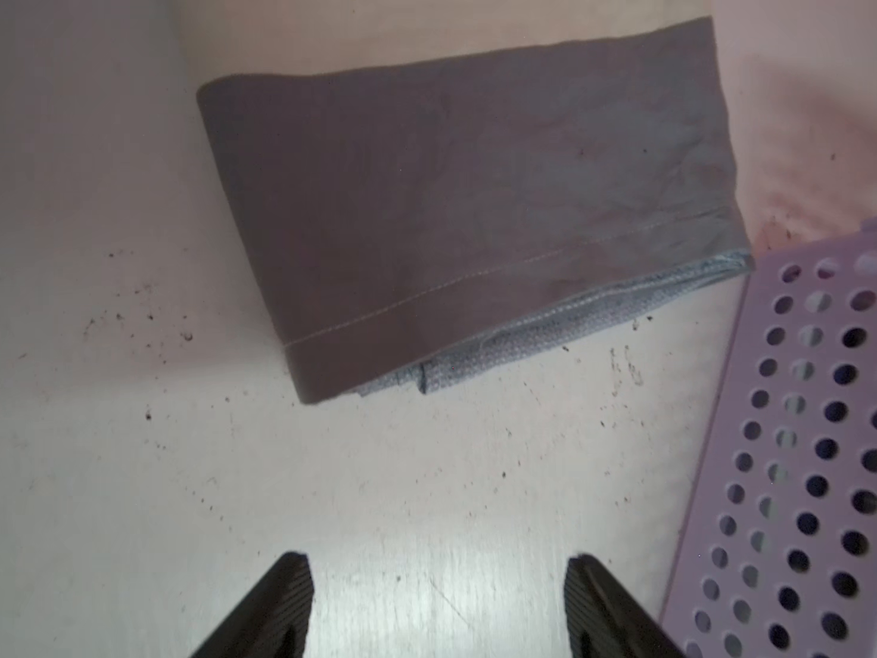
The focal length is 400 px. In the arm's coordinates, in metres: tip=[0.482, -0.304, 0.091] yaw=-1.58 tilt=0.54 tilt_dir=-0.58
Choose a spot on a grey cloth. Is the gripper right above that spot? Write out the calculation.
Grey cloth: pixel (472, 207)
Where the gripper would land: (382, 481)
Error right in the image ≈ 0.030 m
Error up in the image ≈ 0.099 m
Image right, in the arm's axes = (cos(yaw), sin(yaw)) = (cos(-1.58), sin(-1.58)) = (-0.009, -1.000)
Image up, in the arm's axes = (-sin(yaw), cos(yaw)) = (1.000, -0.009)
Move = error right × image right + error up × image up = 0.030 × (-0.009, -1.000) + 0.099 × (1.000, -0.009) = (0.099, -0.031) m
Goal = tip + move = (0.482, -0.304) + (0.099, -0.031) = (0.581, -0.335) m
Distance to move = √(0.099² + (-0.031)²) = 0.104 m
Lined up (within 0.02 m)? 0.104 ≥ 0.02, so no
